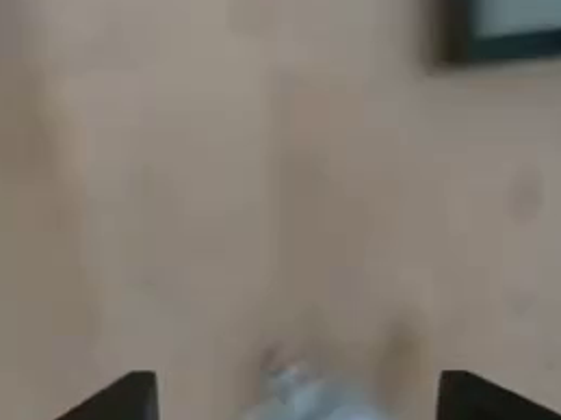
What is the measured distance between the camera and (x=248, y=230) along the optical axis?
16.4 cm

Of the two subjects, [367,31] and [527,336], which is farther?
[527,336]

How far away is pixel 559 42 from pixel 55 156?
111 mm

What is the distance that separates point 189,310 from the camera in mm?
164

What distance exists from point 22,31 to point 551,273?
13.6 cm

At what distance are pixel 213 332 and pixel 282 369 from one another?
0.78 inches

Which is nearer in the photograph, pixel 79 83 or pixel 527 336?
pixel 79 83

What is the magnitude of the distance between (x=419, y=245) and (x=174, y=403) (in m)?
0.071

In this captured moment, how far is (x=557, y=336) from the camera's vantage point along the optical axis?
182 millimetres

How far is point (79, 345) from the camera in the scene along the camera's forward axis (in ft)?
0.529

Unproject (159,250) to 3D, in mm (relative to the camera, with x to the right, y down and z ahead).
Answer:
(-28, 9, 161)

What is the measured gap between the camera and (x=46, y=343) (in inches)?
6.29

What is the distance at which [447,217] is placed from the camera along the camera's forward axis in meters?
0.171

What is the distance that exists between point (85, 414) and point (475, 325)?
0.119 metres

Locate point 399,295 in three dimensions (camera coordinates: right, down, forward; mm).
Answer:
(29, 21, 173)

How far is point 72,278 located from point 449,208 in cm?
9.0

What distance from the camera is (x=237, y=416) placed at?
0.171 meters

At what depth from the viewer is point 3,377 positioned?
15.9 centimetres

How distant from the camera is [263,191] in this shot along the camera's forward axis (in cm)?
16.3

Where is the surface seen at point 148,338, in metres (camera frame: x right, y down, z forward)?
(-0.032, 0.031, 0.164)
